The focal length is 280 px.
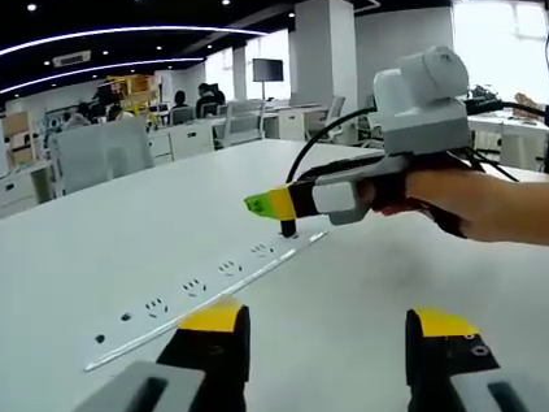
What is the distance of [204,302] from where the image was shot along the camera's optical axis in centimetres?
22.2

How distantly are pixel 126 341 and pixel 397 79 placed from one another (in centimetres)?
28.5

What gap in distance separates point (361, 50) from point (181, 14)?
354.0 cm

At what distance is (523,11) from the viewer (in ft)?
6.116

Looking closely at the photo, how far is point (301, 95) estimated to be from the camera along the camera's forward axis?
404.9 cm

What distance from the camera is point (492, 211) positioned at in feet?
0.435

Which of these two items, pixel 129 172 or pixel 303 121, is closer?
pixel 129 172

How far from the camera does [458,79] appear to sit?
0.136m

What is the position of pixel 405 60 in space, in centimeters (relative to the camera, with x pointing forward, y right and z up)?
(14.9, 8.6, 9.8)

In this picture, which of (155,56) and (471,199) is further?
(155,56)

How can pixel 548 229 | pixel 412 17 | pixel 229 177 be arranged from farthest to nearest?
pixel 412 17 > pixel 229 177 > pixel 548 229

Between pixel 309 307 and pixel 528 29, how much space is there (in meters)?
4.657

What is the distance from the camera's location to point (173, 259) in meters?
0.290

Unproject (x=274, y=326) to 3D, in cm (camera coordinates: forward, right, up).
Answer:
(19.1, -0.3, -9.0)

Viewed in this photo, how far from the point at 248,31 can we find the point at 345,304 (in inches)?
236.35

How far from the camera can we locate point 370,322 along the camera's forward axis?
0.178m

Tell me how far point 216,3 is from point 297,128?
3.030 metres

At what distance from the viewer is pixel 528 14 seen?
1827 mm

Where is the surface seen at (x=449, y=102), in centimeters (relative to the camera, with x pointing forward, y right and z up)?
(14.6, 11.6, 6.9)

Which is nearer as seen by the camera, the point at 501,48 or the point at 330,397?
the point at 330,397

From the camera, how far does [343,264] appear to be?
0.829ft

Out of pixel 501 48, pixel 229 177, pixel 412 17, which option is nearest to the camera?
pixel 229 177

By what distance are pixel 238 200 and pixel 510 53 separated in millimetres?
4475
